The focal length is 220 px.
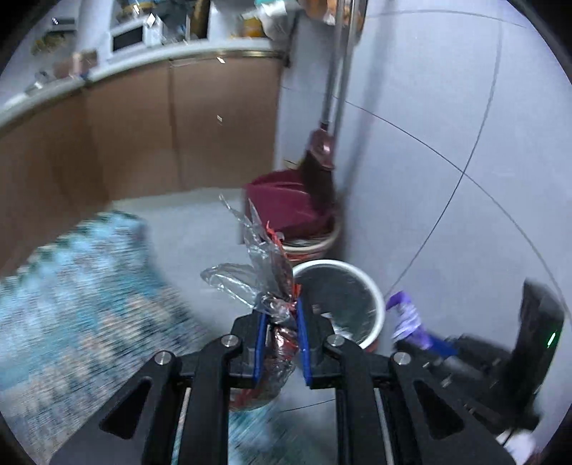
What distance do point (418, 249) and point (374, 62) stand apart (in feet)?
1.567

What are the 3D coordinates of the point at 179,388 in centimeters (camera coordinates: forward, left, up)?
(6.3, 3.9, -5.6)

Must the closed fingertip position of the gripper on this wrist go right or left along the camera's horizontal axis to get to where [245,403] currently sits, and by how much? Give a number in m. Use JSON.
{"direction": "left", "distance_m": 0.019}

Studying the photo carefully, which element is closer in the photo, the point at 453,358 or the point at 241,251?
the point at 453,358

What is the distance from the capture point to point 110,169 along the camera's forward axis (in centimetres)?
78.9

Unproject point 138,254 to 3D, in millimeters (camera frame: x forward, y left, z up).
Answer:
(246, 192, -18)

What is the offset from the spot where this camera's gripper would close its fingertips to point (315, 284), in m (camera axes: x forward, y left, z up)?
(0.439, -0.086, -0.079)

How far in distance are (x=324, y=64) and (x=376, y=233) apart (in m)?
0.584

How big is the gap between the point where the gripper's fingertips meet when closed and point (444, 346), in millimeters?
176

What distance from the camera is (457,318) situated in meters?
0.283

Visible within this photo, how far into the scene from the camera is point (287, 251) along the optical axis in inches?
21.22

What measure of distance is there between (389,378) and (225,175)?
3.464 feet

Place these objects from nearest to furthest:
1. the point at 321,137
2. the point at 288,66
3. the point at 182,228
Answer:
the point at 321,137, the point at 288,66, the point at 182,228

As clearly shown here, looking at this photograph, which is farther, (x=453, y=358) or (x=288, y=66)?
(x=288, y=66)

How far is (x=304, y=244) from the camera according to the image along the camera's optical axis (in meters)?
0.552

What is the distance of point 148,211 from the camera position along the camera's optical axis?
3.292ft

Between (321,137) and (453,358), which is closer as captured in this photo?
(453,358)

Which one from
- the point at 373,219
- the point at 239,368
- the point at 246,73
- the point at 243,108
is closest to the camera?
the point at 239,368

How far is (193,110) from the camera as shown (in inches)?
28.93

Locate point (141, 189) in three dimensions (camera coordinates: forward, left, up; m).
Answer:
(0.926, 0.722, 0.262)

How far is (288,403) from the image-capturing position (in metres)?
0.502

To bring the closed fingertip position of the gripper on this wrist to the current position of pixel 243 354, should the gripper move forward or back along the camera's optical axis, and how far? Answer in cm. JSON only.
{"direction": "back", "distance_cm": 5.5}

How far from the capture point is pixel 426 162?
1.094 ft

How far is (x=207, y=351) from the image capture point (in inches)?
2.81

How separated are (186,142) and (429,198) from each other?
92.4 centimetres

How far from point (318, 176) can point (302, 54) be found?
452mm

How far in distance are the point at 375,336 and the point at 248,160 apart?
0.883 metres
